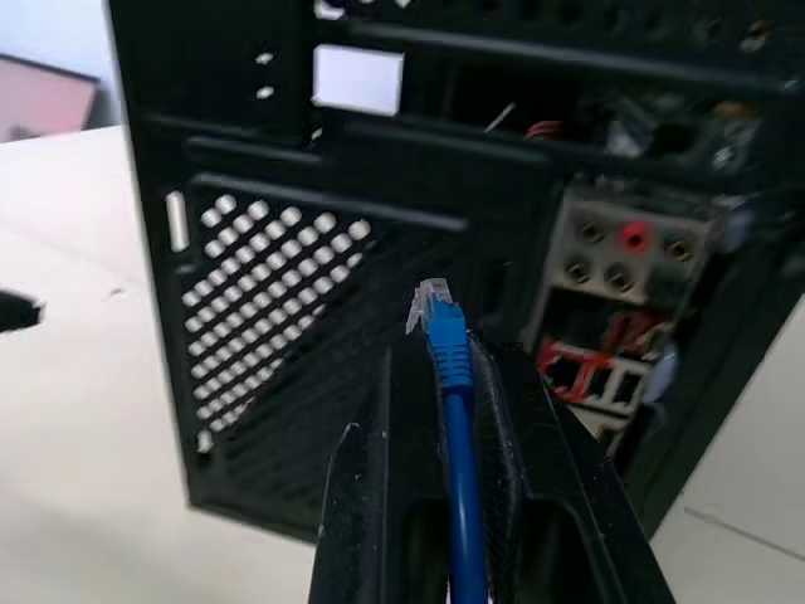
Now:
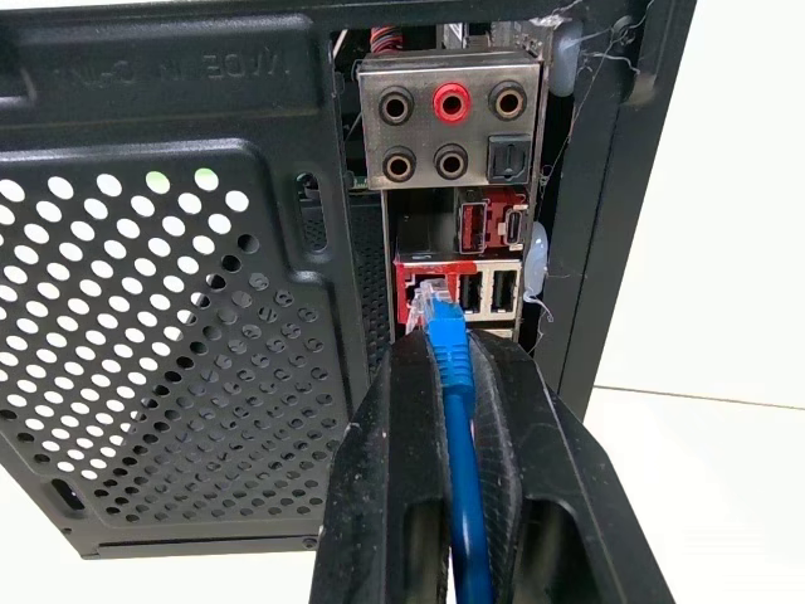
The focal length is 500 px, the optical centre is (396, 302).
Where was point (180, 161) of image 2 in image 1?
[416, 229]
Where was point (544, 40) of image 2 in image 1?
[718, 214]
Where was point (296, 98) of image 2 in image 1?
[517, 208]
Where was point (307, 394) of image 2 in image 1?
hidden
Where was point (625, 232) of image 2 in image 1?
[747, 370]
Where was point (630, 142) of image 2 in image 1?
[771, 302]
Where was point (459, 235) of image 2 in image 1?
[603, 336]
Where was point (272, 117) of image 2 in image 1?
[494, 216]
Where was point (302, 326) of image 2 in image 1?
hidden
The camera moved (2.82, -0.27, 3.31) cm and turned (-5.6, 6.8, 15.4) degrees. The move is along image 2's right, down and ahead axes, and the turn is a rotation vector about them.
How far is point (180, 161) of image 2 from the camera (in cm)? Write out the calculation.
Match in image 1: (416, 229)
Lens distortion: small
Without the rotation = (416, 229) rotated by (5.6, -6.8, -15.4) degrees = (330, 184)
Disparity in x = 330 - 180 = 150 px
Pixels from centre = 330 - 396 = -66 px
Depth = (focal length * move right - pixels from centre * move ahead) / disparity = (500 * 2.82 - (-66) * 3.31) / 150 = (1410 - (-218.46)) / 150 = 1628.46 / 150 = 10.9 cm
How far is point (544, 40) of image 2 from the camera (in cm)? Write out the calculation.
Match in image 1: (718, 214)
Lens distortion: small
Without the rotation = (718, 214) rotated by (5.6, -6.8, -15.4) degrees = (609, 98)
Disparity in x = 609 - 544 = 65 px
Pixels from centre = 609 - 396 = 213 px
Depth = (focal length * move right - pixels from centre * move ahead) / disparity = (500 * 2.82 - 213 * 3.31) / 65 = (1410 - 705.03) / 65 = 704.97 / 65 = 10.8 cm
